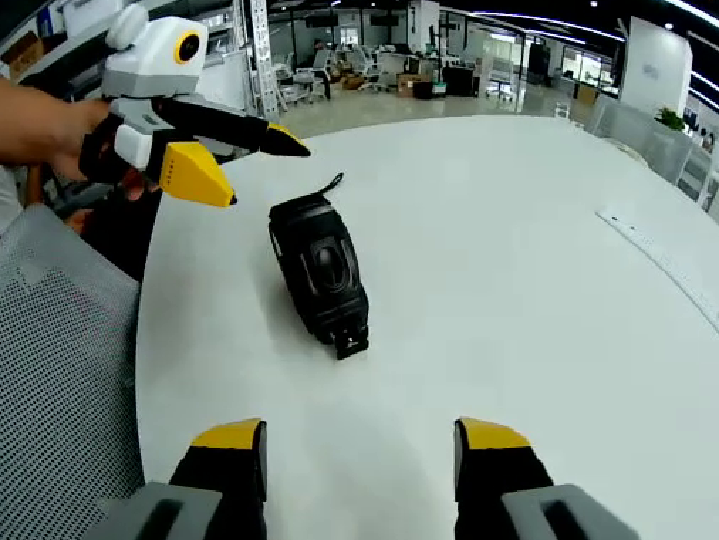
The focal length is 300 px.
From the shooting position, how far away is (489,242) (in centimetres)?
29.1

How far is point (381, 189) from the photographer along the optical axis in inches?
14.79

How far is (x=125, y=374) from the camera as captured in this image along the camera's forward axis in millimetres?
203

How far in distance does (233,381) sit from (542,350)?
0.232m

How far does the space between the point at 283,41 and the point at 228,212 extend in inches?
230.86

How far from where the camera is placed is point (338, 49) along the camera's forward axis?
423.6 cm

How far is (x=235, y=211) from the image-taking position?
0.364 m

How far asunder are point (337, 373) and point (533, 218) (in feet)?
0.967

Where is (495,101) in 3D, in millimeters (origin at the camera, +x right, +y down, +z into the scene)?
(2152, -2723, 3923)

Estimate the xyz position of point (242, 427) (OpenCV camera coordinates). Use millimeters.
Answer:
(-41, 55, 89)

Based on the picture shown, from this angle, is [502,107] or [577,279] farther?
[502,107]

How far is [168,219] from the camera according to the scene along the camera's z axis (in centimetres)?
37.2

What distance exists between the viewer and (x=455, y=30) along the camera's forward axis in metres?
3.822

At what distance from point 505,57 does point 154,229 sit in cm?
604.1

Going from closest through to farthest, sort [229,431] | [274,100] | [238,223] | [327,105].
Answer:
[229,431]
[238,223]
[274,100]
[327,105]

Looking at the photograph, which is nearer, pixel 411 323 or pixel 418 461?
pixel 418 461

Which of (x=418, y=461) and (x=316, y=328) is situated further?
(x=316, y=328)

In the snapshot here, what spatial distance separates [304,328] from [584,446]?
22.7 centimetres

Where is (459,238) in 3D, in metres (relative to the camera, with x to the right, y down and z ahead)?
(0.103, -0.033, 0.296)

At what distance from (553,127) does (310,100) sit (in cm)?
412.2

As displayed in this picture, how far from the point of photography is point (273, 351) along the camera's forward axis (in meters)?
0.211

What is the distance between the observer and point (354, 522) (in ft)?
0.404

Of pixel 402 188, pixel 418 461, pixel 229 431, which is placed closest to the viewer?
pixel 229 431
